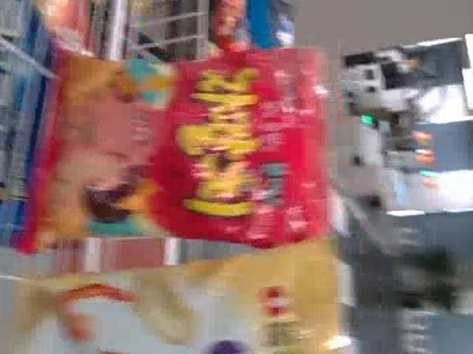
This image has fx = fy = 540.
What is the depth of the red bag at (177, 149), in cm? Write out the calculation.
True size ≈ 21.6 cm
Edges: (38, 151), (326, 147)
Size in pixels = √((326 - 38)² + (151 - 147)²) = 288 px
Distance = focal length × true size / size in pixels = 540 × 21.6 / 288 = 40.5 cm
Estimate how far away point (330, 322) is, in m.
0.311
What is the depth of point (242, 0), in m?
1.420
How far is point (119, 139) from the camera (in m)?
0.389
